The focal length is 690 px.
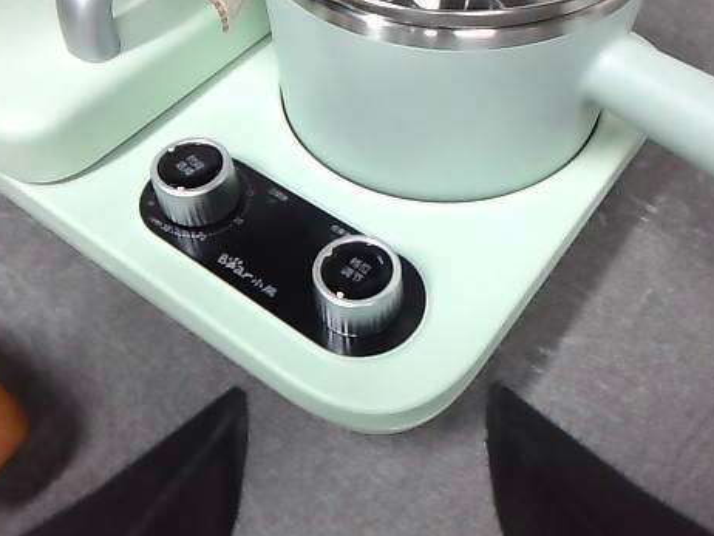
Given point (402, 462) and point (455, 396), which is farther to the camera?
point (402, 462)

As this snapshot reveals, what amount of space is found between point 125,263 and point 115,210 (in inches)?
1.07

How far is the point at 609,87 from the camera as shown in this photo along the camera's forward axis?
0.253 meters

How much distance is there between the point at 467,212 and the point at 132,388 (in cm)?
16.5

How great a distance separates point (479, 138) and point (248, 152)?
10.8 centimetres

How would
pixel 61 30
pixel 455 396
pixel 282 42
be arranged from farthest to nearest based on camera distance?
pixel 61 30, pixel 282 42, pixel 455 396

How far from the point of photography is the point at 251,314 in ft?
0.870

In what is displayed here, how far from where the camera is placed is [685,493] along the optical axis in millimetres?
277

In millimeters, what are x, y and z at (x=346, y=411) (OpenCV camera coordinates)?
(-3, 50, 246)

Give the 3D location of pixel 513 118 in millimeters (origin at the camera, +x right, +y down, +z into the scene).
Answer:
(59, -56, 258)

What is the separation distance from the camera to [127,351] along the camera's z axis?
0.320 m

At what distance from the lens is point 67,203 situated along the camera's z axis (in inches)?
11.73

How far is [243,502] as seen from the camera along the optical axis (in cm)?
28.0

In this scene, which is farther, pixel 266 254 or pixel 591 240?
pixel 591 240

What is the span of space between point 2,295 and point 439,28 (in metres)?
0.246

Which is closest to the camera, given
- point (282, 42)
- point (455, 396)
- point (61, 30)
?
point (455, 396)

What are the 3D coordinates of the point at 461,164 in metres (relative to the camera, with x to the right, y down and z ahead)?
(0.042, -0.041, 0.276)

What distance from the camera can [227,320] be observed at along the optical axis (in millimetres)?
264

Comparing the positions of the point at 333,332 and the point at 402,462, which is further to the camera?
the point at 402,462

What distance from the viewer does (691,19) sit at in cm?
44.8

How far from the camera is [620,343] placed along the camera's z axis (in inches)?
12.43

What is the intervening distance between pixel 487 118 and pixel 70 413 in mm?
213

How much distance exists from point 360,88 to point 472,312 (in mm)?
94
